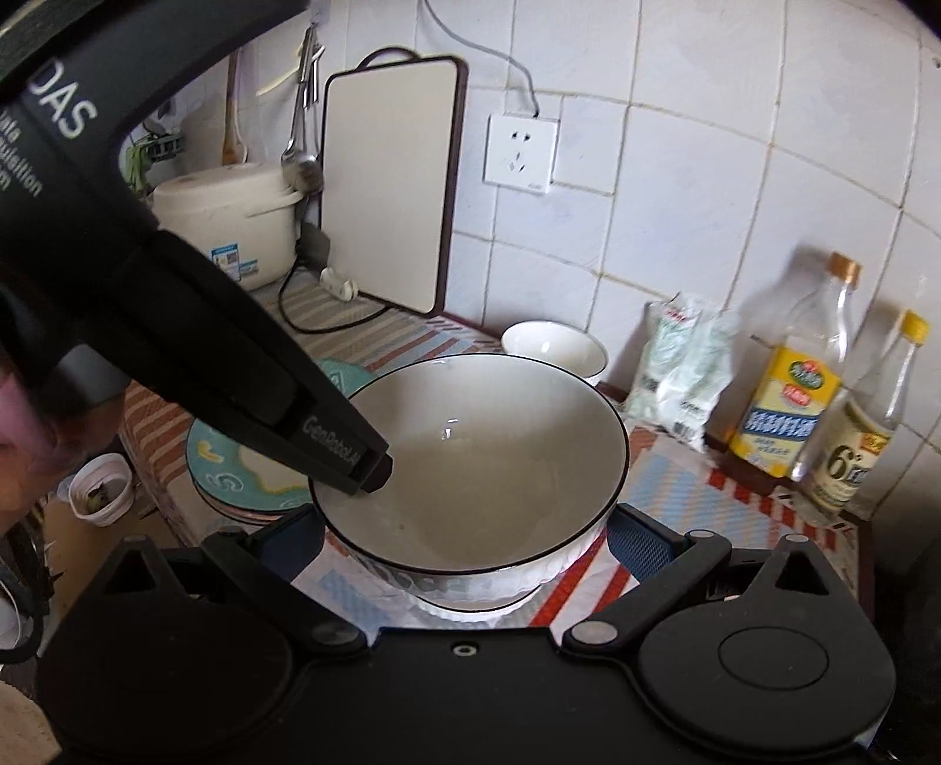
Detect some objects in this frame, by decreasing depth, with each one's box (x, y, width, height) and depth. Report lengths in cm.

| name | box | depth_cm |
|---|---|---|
| metal ladle | [281, 24, 44, 171] | 57.7 |
| white rice cooker | [153, 164, 149, 126] | 56.9 |
| white cutting board | [321, 57, 145, 258] | 50.9 |
| white wall socket | [484, 114, 74, 80] | 44.4 |
| white plastic bag | [625, 293, 114, 158] | 42.1 |
| teal plate | [186, 359, 189, 155] | 33.7 |
| bottle with yellow label | [729, 252, 132, 227] | 31.2 |

